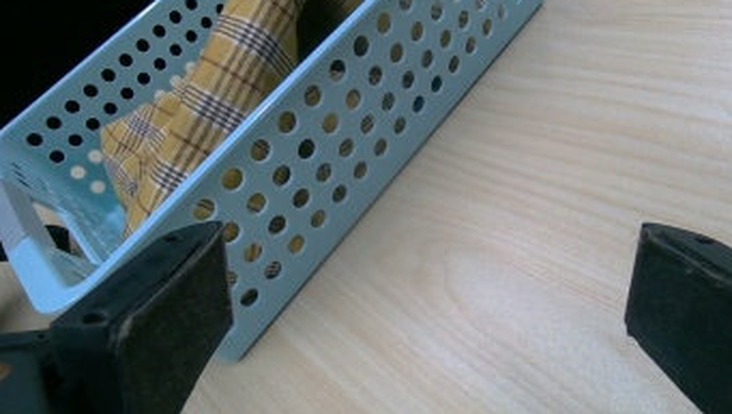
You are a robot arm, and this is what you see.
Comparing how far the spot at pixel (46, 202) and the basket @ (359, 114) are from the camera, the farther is the spot at pixel (46, 202).
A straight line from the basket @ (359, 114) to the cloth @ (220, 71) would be 60 millimetres long.
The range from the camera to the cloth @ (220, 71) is 181 millimetres.
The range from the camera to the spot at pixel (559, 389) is 150 millimetres.
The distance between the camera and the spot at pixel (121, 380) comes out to 62 millimetres.
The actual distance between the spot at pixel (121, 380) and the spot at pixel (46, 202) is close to 246 millimetres.
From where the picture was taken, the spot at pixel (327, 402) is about 184 millimetres away.
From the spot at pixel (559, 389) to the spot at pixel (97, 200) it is 311 millimetres.
